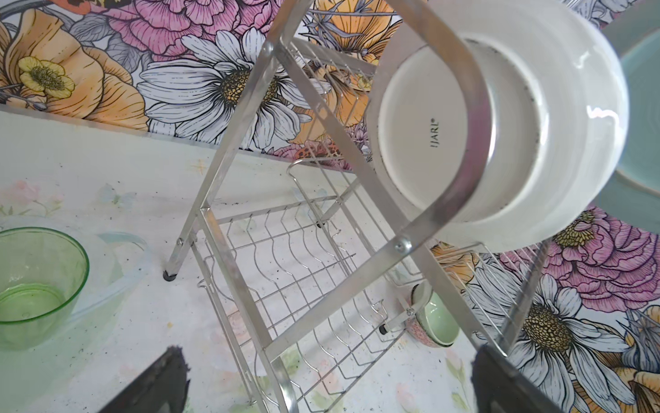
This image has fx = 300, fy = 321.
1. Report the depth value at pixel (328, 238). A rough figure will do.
64 cm from the camera.
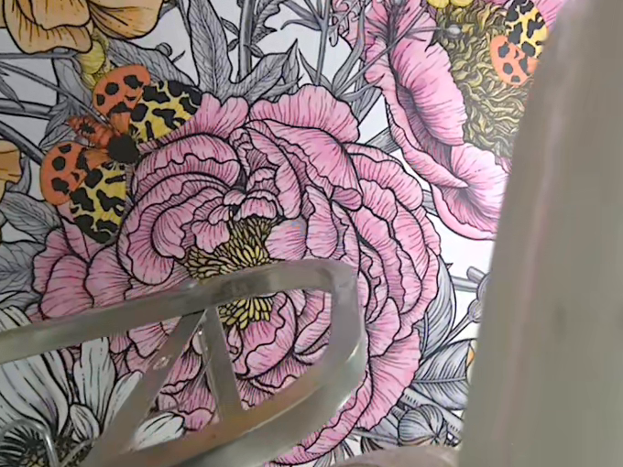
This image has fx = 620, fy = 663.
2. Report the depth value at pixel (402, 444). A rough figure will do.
63 cm from the camera.
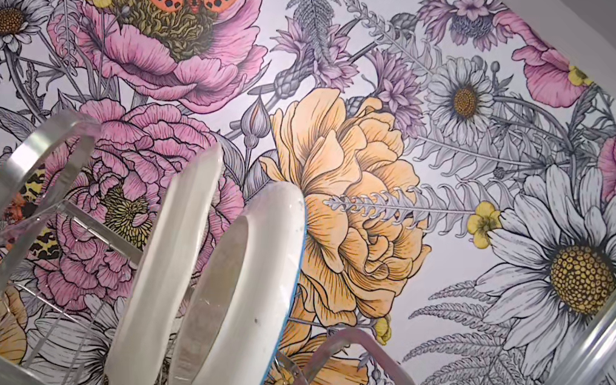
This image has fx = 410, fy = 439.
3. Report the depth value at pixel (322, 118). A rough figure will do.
68 cm from the camera.
